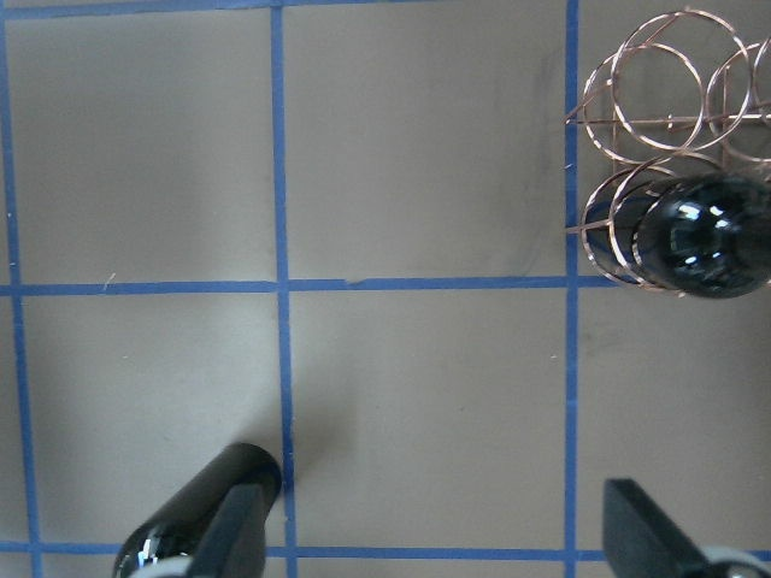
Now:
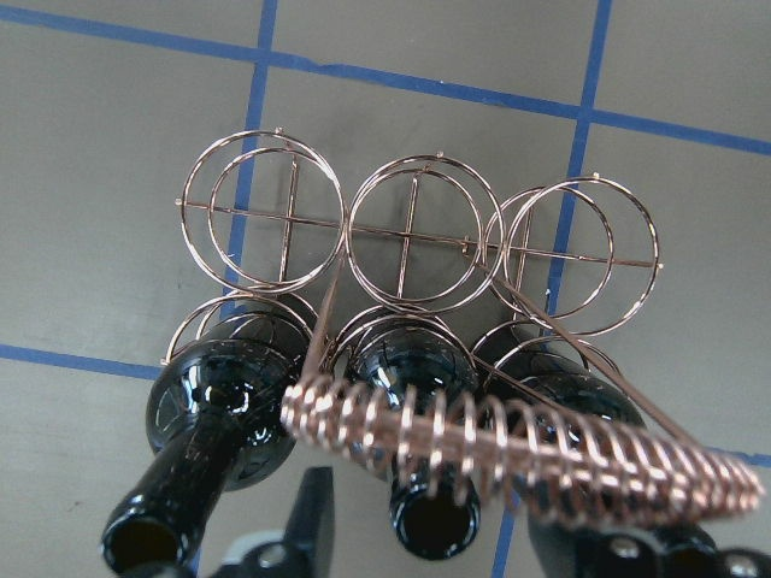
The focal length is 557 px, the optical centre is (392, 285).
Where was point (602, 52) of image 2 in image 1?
out of view
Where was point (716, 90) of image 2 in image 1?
out of view
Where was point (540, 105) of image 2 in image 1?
out of view
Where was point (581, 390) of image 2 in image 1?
out of view
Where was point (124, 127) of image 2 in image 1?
[463, 71]
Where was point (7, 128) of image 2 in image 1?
[365, 91]
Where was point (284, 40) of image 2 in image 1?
out of view
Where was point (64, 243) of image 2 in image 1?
[424, 181]
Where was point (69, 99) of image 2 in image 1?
[413, 56]
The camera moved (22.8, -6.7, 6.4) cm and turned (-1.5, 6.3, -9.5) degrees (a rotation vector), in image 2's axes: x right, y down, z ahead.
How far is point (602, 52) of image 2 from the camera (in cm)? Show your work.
In image 1: out of view, so can't triangulate
Depth by eye ≈ 40.3 cm
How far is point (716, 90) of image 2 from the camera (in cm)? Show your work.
In image 1: out of view, so can't triangulate
Depth by eye ≈ 40.9 cm
